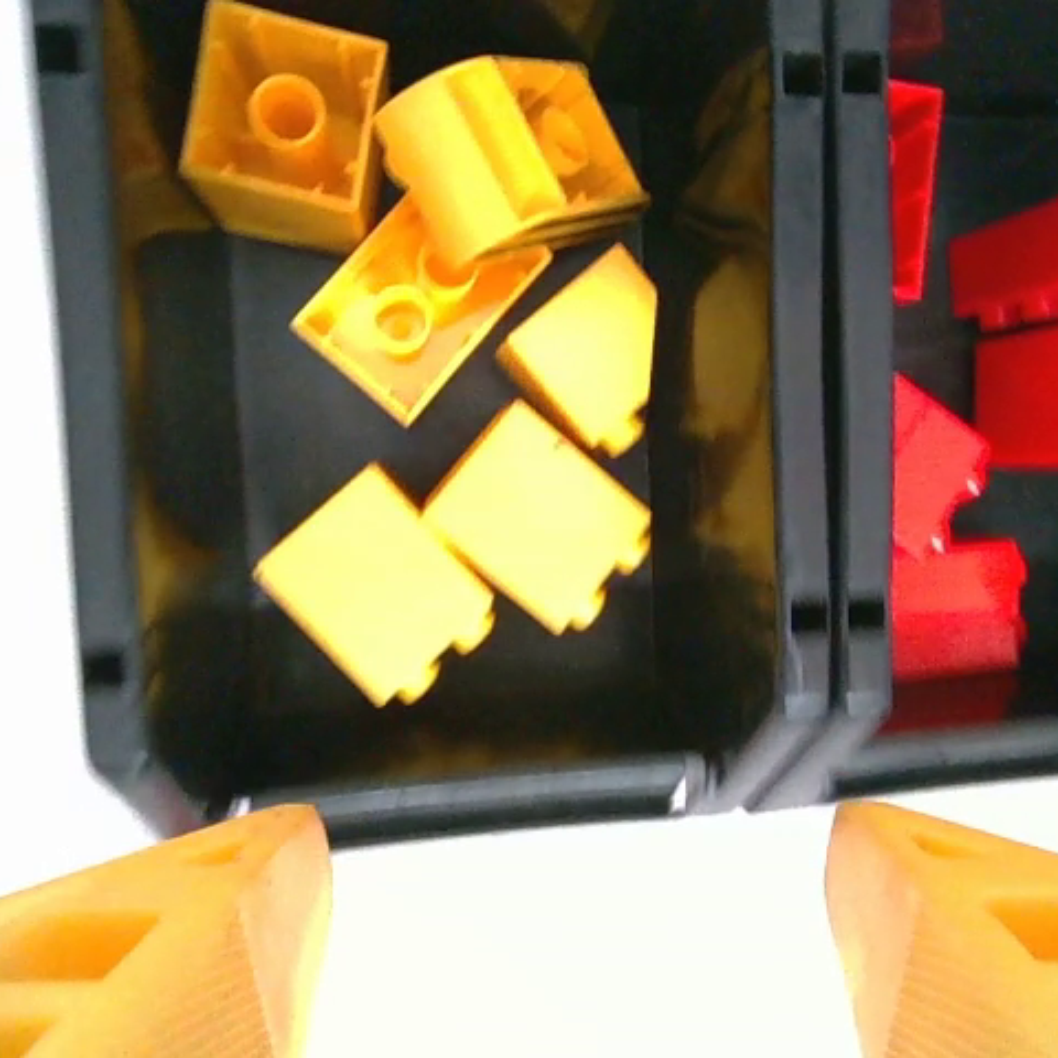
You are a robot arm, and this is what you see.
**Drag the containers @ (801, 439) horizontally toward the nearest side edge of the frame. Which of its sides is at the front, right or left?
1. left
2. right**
2

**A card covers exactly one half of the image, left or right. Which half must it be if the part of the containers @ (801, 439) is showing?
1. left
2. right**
1

